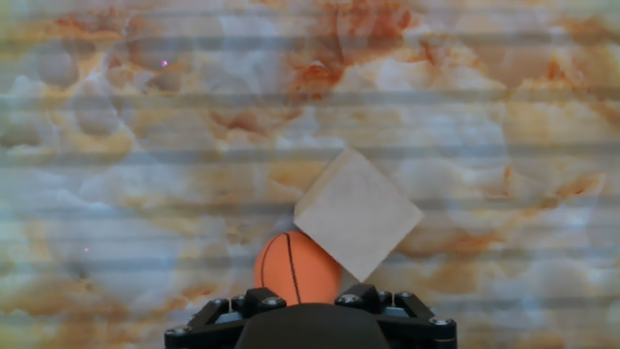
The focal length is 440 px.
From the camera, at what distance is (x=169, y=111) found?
0.317 meters

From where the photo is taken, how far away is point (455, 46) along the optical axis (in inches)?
12.51

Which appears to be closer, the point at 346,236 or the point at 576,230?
the point at 346,236

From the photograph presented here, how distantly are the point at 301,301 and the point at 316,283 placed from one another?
1.4cm

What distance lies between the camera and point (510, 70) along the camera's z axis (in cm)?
32.1

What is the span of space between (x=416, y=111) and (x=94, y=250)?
0.854 feet

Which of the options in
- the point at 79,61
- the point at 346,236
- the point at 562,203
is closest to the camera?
the point at 346,236

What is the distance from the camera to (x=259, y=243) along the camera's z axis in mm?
331

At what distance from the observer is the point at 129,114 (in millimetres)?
317

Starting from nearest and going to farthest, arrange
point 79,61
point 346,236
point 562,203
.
point 346,236, point 79,61, point 562,203

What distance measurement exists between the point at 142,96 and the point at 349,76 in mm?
149

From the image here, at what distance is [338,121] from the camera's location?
1.056 ft

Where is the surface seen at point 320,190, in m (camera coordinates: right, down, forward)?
(0.004, 0.006, 0.274)

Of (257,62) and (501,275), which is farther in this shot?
(501,275)

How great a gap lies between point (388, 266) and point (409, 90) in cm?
13.3

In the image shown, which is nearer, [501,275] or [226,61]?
[226,61]

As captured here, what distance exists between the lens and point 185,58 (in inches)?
12.33

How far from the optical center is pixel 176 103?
0.317m

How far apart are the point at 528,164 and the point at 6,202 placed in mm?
388

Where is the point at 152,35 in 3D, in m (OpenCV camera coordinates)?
(-0.114, -0.103, 0.310)

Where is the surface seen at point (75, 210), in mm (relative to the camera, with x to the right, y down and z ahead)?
(-176, 22, 324)

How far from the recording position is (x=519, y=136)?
32.7cm

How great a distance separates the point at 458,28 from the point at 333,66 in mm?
94
